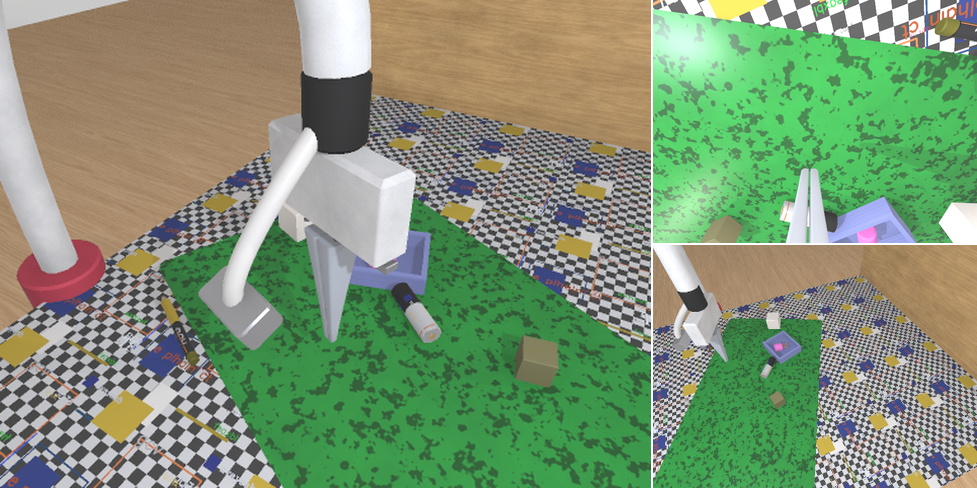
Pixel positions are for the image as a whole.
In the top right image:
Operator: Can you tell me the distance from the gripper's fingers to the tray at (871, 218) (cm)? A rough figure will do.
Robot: 13
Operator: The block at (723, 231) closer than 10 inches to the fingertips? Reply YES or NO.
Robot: YES
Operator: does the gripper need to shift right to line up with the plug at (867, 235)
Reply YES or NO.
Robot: YES
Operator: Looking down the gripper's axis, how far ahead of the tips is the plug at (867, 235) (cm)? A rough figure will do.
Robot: 2
